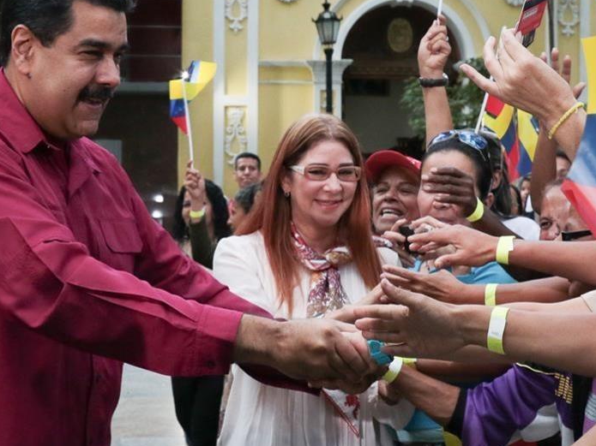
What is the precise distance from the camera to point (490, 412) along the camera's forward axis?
3.87 m

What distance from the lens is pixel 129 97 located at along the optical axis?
25.1m

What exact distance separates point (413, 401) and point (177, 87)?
715 cm

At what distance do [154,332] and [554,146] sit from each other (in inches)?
123

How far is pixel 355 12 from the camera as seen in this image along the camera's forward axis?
79.5 ft

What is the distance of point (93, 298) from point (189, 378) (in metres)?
4.98

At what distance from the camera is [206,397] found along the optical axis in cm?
746

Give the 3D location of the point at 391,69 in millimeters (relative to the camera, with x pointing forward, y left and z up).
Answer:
(26910, -1919, 3153)

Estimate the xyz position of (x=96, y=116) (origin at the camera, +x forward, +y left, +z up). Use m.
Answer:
(3.27, 0.50, 0.26)

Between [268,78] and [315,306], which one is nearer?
[315,306]

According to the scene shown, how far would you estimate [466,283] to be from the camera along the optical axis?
3884 millimetres

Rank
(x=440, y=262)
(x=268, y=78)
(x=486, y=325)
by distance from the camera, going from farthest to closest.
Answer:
(x=268, y=78) > (x=440, y=262) > (x=486, y=325)

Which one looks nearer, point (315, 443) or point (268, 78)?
point (315, 443)

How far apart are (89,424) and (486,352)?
3.71 feet

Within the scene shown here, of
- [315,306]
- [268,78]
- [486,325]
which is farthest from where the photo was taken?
[268,78]

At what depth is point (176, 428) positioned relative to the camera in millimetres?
10045

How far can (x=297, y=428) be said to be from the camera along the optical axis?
422cm

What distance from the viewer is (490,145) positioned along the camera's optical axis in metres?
5.36

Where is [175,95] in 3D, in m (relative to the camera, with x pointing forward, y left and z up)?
(10.88, 1.01, 1.05)

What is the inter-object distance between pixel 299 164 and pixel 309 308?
0.54m

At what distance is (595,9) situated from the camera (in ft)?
79.1

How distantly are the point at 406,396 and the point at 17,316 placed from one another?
4.91ft

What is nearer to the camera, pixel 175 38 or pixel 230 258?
pixel 230 258
